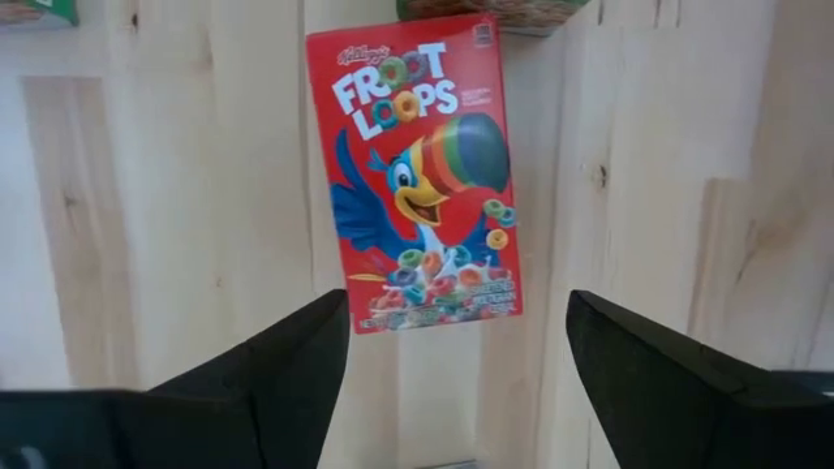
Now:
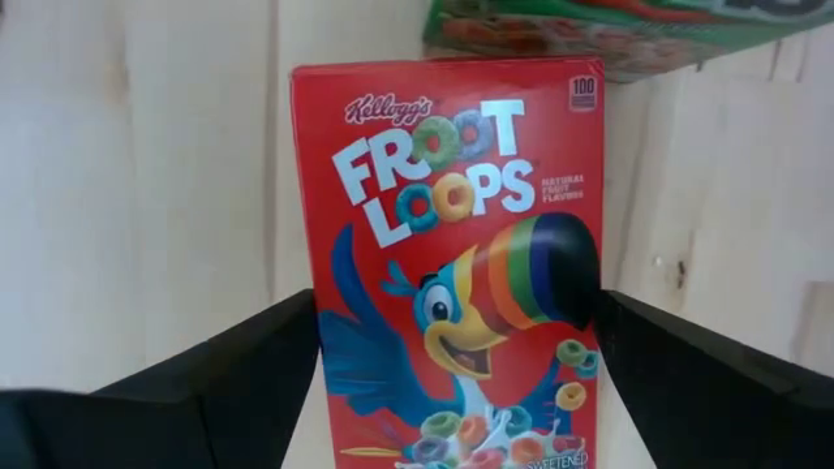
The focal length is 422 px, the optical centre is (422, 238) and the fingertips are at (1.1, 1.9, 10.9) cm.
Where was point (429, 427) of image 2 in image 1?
[403, 260]
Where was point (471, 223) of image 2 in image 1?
[418, 122]
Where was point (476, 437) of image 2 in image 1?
[434, 267]
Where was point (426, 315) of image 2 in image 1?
[395, 183]
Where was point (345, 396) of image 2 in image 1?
[349, 239]
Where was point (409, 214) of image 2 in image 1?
[380, 118]
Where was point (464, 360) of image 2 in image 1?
[422, 212]
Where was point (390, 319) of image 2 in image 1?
[373, 186]
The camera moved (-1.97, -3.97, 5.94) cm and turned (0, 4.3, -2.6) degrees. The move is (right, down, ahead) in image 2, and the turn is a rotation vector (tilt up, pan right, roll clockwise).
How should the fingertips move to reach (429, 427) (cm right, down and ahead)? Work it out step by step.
Match in image 1: (403, 260)
Lens distortion: small
Corrected for the turn = (403, 260) rotated by (0, -4.3, 2.6) degrees = (370, 259)
Disparity in y = 259 - 427 = -168 px
Pixels from centre = 259 - 238 = 21 px
Depth = (focal length × move down - pixels from centre × move ahead) / disparity = (422 × (-3.97) - 21 × 5.94) / (-168) = (-1675.34 - 124.74) / (-168) = -1800.08 / (-168) = 10.7 cm
Right of the camera = (x - centre x) × depth / focal length = (429 - 422) × 10.7 / 422 = 0.2 cm
Down from the camera = (y - centre y) × depth / focal length = (427 - 238) × 10.7 / 422 = 4.8 cm
From the fingertips = (right, down, depth) - fingertips = (0.2, 4.8, 10.7) - (1.1, 1.9, 10.9) = (-0.9, 2.9, -0.2) cm
If I closed now, would that point be between the fingertips? no
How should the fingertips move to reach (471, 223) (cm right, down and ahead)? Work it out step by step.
Match in image 1: (418, 122)
Lens distortion: small
Corrected for the turn = (418, 122) rotated by (0, -4.3, 2.6) degrees = (392, 121)
Disparity in y = 121 - 223 = -102 px
Pixels from centre = 121 - 238 = -117 px
Depth = (focal length × move down - pixels from centre × move ahead) / disparity = (422 × (-3.97) - (-117) × 5.94) / (-102) = (-1675.34 - (-694.98)) / (-102) = -980.36 / (-102) = 9.6 cm
Right of the camera = (x - centre x) × depth / focal length = (471 - 422) × 9.6 / 422 = 1.1 cm
Down from the camera = (y - centre y) × depth / focal length = (223 - 238) × 9.6 / 422 = -0.3 cm
From the fingertips = (right, down, depth) - fingertips = (1.1, -0.3, 9.6) - (1.1, 1.9, 10.9) = (0.0, -2.2, -1.3) cm
If I closed now, would that point be between the fingertips? no
